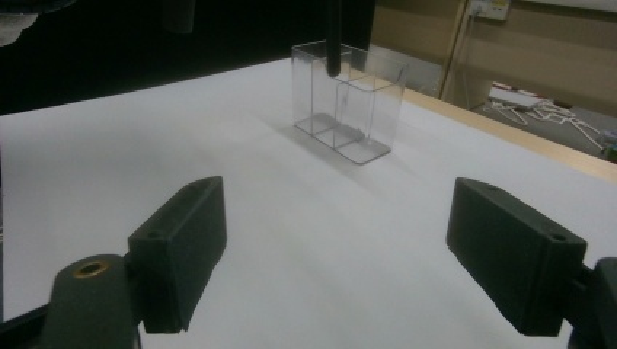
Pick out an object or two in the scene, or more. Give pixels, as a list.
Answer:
- clear box [352, 109]

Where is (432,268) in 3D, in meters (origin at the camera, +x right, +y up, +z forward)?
(0.097, -0.073, 0.246)

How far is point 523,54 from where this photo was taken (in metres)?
1.408

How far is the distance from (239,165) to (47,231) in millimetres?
178

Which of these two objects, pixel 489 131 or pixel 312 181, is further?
pixel 489 131

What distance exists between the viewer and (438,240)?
0.268 metres

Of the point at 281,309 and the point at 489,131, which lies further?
the point at 489,131

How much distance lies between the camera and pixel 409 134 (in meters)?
0.414

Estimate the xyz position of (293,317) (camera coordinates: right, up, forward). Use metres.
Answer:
(-0.010, -0.096, 0.211)

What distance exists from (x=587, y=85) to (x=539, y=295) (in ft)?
5.592

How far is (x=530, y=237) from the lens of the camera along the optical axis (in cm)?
7.2

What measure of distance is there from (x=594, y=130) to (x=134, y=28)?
2.420 metres

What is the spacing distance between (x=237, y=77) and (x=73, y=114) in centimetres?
25.3

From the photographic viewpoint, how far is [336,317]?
211 mm

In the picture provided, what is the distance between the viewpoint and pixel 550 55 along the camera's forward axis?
4.408 ft

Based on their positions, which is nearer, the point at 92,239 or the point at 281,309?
the point at 281,309

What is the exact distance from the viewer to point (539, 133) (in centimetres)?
184.3

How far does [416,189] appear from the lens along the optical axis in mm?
323
